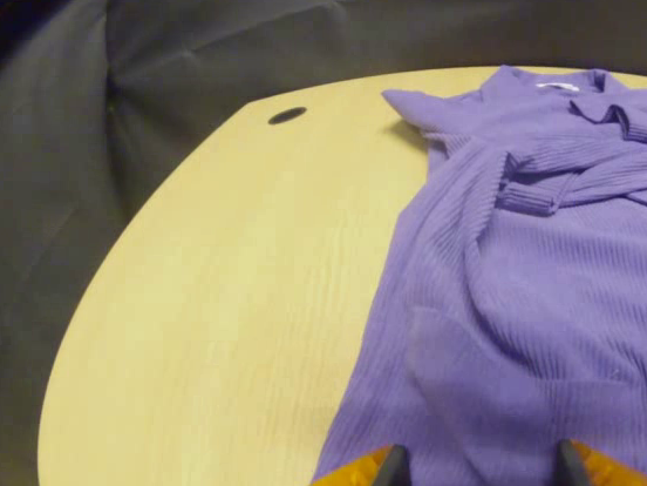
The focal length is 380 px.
Prompt: The table at column 201, row 341 or the point at column 284, row 248: which one is farther away from the camera?
Response: the point at column 284, row 248

Prompt: Could you estimate how far the point at column 442, row 329 is from the camera?
Response: ~16.0 cm

Prompt: Who's farther from the camera here, the point at column 549, row 447 or the purple garment at column 622, row 329?
Response: the purple garment at column 622, row 329

Prompt: How far does the camera sit from the point at column 638, row 426?
Response: ~9.6 cm

Prompt: camera to the point at column 426, row 419 longer than camera to the point at column 524, row 418? (Y/N)
Response: Y

Prompt: Could you estimate how far the point at column 543, row 76 is from the camera?
Response: ~39.5 cm

Prompt: Roughly how far is the purple garment at column 622, row 329 from the table at column 201, row 341 in the actual scene?
Response: ~25.6 cm

Prompt: What distance is there between the point at column 442, row 329 and the point at column 284, row 248?
Response: ~15.5 cm

